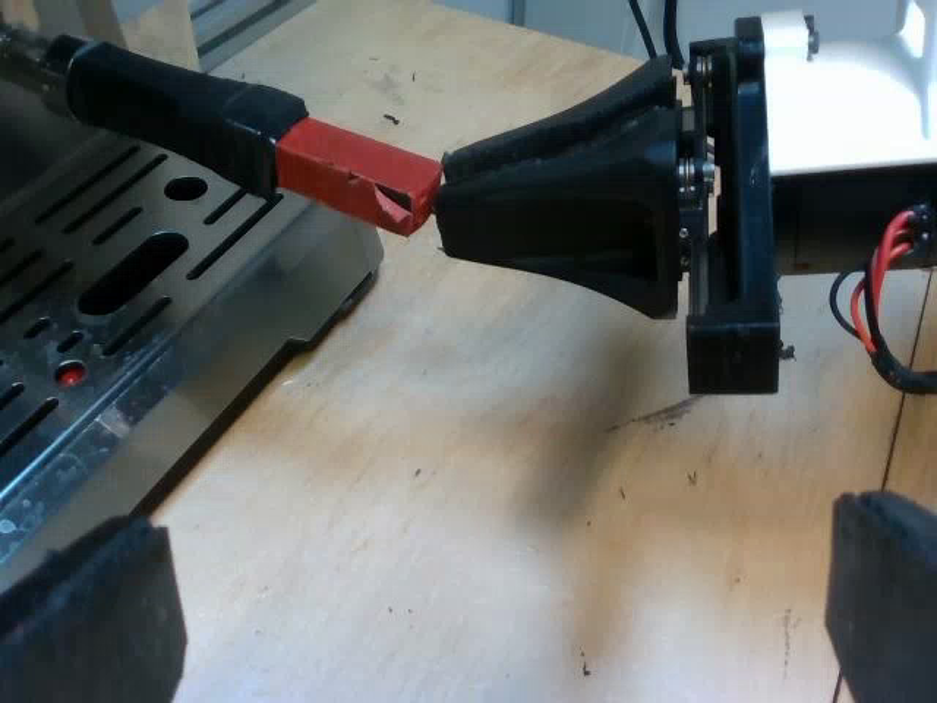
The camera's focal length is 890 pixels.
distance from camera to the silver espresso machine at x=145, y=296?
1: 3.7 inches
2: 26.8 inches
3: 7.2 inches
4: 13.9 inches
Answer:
4
